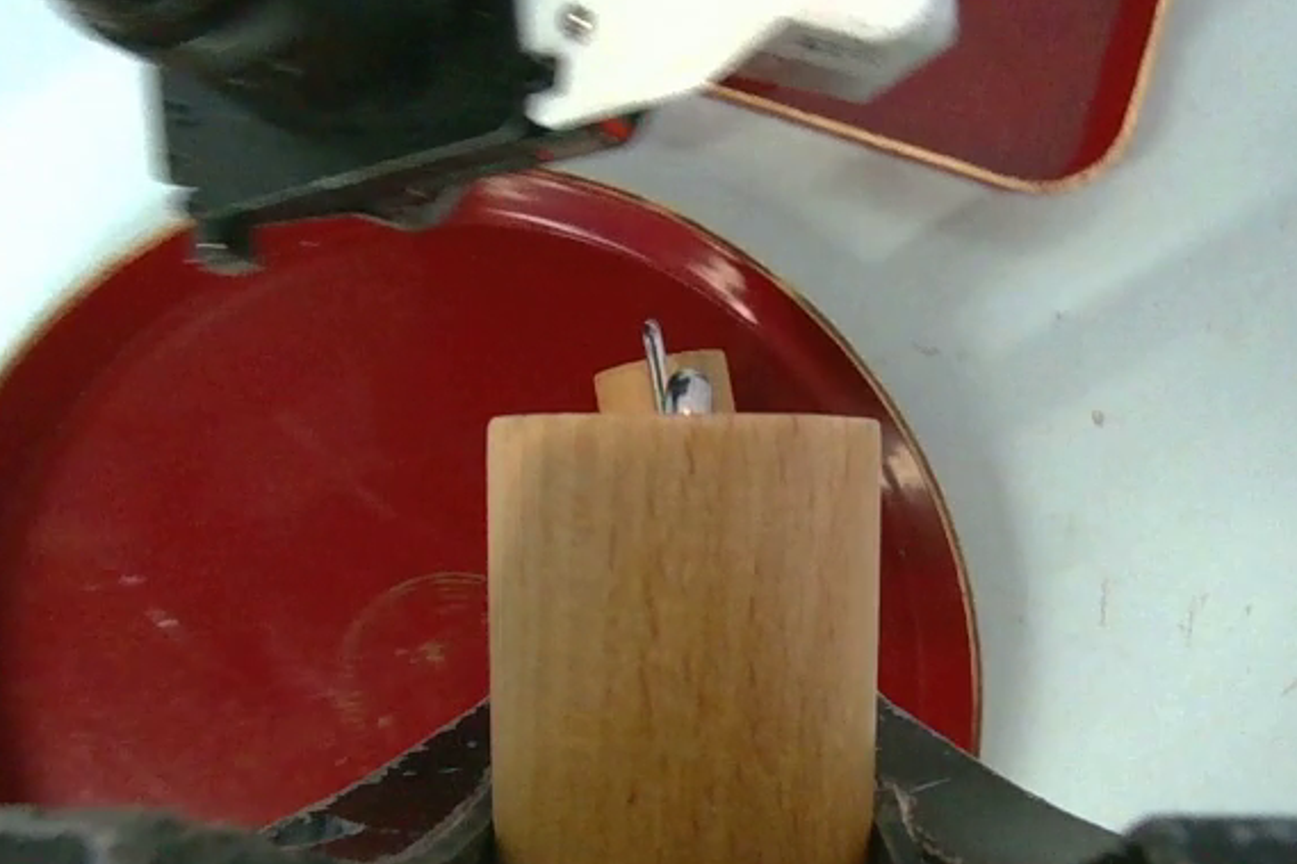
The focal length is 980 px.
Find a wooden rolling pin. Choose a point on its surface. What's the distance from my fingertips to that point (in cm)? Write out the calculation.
Where the fingertips would meet: pixel (686, 646), depth ≈ 14.9 cm
Wooden rolling pin: pixel (684, 552), depth ≈ 8.0 cm
Forward = object depth − fingertip depth = 8.0 − 14.9 = -6.9 cm
Right of the fingertips ≈ 0.0 cm
Down from the fingertips ≈ -1.5 cm
Total distance = √(forward² + right² + down²) = √((-6.9)² + 0.0² + (-1.5)²) = 7.1 cm
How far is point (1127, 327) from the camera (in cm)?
30.6
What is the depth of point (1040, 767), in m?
0.30
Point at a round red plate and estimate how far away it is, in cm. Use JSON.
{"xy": [188, 625], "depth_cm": 29.0}
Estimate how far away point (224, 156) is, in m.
0.19
